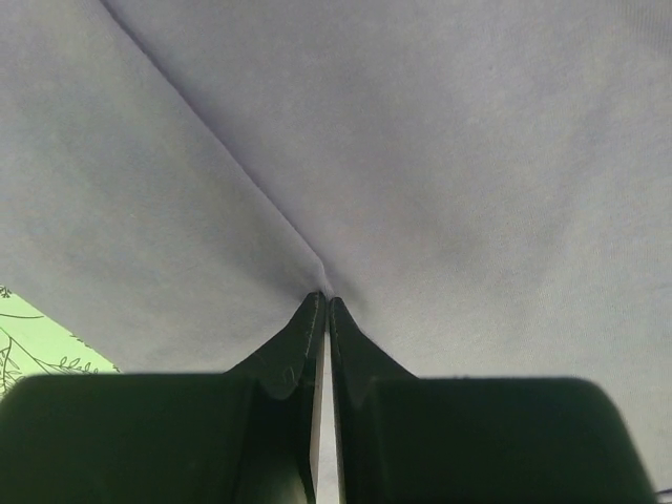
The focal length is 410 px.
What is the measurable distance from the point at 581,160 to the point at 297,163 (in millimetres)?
86

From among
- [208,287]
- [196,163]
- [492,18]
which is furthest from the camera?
[208,287]

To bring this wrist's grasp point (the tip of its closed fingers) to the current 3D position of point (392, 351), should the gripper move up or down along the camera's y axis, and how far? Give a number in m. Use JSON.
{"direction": "down", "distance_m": 0.022}

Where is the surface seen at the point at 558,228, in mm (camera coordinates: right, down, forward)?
(77, -9, 137)

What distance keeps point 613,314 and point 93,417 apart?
7.06 inches

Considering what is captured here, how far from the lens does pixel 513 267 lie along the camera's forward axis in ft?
0.479

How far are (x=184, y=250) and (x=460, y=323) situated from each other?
0.356ft

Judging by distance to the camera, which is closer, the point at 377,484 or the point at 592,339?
the point at 377,484

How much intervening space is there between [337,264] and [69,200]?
0.094 m

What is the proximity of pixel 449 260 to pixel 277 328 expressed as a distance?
0.237ft

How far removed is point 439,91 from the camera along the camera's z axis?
0.115 meters

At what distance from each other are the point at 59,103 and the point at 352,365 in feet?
0.377

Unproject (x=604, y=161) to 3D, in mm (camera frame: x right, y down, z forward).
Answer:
(84, -29, 124)

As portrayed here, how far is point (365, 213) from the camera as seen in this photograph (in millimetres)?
137

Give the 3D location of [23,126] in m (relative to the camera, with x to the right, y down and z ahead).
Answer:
(-0.093, -0.040, 0.125)

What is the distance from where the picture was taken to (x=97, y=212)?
5.54 inches

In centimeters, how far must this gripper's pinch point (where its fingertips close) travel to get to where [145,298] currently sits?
7.1

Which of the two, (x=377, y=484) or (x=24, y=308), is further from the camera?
(x=24, y=308)

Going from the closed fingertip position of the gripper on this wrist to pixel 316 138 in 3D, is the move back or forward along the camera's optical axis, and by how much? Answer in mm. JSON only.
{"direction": "back", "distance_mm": 26}

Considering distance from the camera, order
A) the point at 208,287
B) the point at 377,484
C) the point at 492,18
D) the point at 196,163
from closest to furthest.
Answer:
the point at 377,484 < the point at 492,18 < the point at 196,163 < the point at 208,287

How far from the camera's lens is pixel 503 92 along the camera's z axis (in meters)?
0.114

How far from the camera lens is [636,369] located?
17.4cm

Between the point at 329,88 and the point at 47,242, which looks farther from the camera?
the point at 47,242

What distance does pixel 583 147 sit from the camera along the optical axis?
0.121 metres

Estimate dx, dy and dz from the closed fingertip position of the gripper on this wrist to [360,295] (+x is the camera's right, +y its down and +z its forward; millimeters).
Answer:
(14, -3, 6)

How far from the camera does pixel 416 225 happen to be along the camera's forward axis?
0.453 feet

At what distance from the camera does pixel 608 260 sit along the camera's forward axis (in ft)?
0.471
